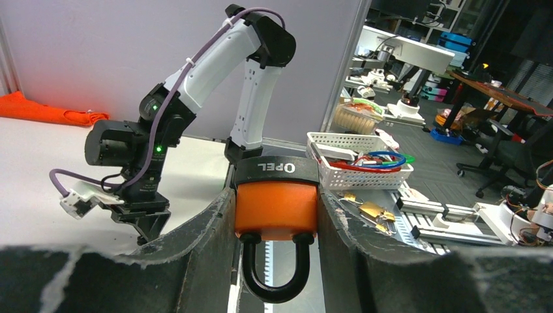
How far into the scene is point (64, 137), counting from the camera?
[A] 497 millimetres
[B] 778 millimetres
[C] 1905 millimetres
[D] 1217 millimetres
[B]

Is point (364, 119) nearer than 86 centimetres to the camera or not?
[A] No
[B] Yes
[A]

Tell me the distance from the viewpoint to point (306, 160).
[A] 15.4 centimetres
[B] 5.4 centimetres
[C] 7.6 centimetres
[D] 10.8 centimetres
[A]

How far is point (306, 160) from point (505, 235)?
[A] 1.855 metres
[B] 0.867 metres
[B]

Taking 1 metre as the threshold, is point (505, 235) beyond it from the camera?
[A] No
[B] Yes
[A]

